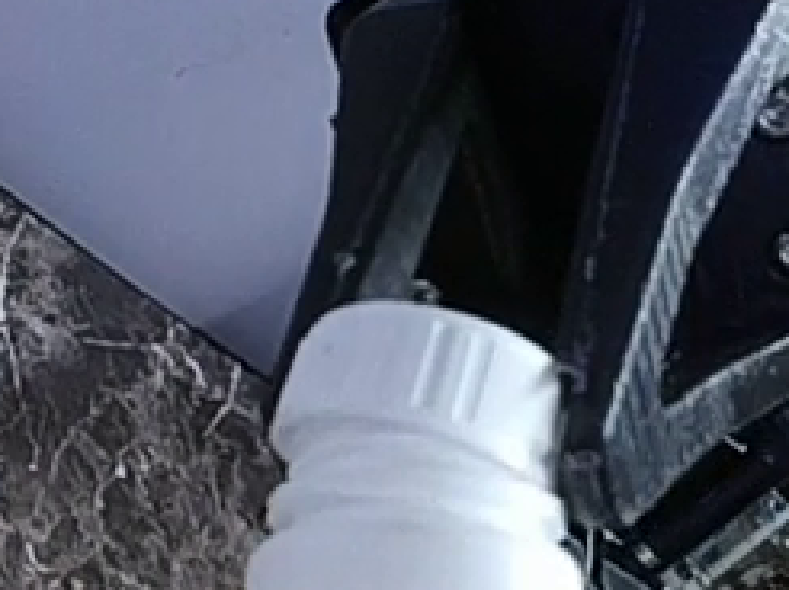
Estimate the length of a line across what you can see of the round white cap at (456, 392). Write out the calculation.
Physical size ≈ 2.6 cm
Opposite edges: (288, 375), (559, 403)
Apparent size = √((559 − 288)² + (403 − 375)²) = 272 px
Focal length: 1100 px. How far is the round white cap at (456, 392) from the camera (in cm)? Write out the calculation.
Depth = focal length × physical size / apparent size = 1100 × 2.6 / 272 = 10.5 cm
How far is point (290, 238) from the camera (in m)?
0.76
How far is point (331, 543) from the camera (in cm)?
8.9
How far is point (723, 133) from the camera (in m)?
0.13
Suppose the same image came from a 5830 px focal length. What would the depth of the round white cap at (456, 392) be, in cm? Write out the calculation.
Depth = focal length × physical size / apparent size = 5830 × 2.6 / 272 = 55.7 cm
